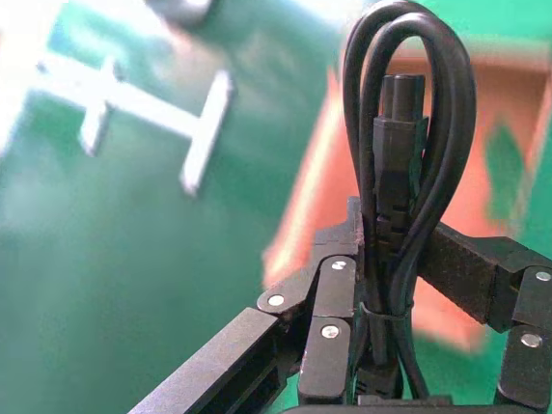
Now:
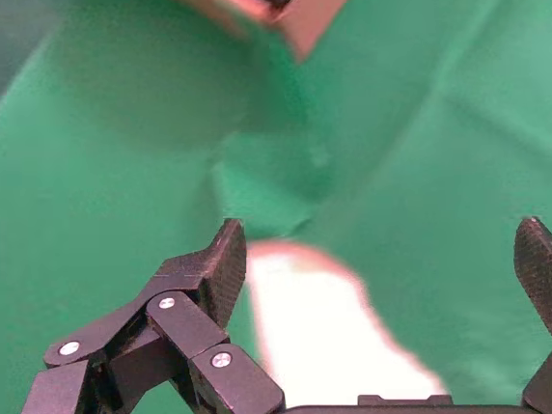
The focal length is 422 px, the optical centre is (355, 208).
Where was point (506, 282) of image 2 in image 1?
out of view
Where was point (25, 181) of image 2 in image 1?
out of view
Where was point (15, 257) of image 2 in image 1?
out of view
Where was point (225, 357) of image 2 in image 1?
on the gripper
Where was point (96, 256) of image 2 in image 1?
out of view
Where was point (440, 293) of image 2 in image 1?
out of view
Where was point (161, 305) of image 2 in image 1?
on the gripper
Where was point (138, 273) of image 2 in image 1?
out of view
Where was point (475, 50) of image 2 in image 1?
out of view
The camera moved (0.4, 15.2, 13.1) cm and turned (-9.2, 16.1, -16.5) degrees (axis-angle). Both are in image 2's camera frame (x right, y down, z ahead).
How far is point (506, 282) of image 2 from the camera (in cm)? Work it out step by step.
Match in image 1: out of view, so can't triangulate
Estimated depth ≈ 21.9 cm
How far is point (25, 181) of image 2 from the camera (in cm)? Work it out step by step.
Match in image 1: out of view, so can't triangulate
Estimated depth ≈ 27.2 cm
